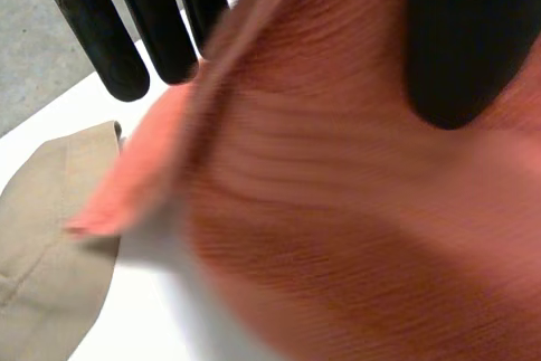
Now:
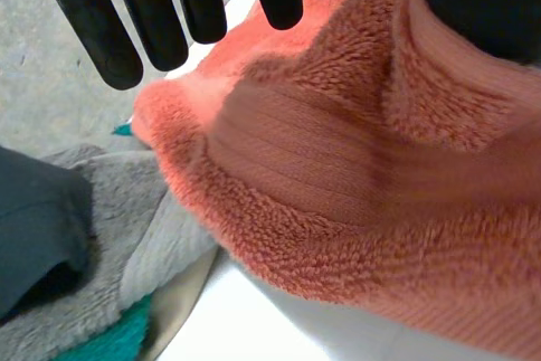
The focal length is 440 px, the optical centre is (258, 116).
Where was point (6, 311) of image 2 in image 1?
out of view
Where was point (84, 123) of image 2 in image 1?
out of view
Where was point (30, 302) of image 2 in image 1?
out of view
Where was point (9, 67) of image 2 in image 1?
out of view
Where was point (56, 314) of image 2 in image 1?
out of view
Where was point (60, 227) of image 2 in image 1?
out of view
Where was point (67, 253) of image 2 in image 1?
out of view
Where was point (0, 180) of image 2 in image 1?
out of view
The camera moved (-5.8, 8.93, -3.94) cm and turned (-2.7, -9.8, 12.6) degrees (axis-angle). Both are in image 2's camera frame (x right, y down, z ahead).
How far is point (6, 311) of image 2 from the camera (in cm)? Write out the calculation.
Same point in image 1: out of view, so can't triangulate
Depth ≈ 17.2 cm
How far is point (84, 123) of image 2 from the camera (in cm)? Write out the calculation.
Same point in image 1: out of view, so can't triangulate
Depth ≈ 59.1 cm
